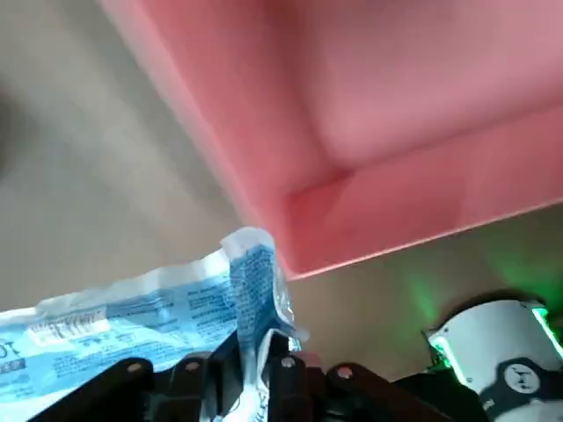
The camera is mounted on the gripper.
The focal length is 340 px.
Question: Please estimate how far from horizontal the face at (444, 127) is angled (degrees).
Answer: 0 degrees.

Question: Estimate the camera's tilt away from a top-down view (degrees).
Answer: 42 degrees.

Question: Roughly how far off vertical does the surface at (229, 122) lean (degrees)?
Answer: 3 degrees.

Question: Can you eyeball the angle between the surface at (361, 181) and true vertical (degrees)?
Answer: 4 degrees.

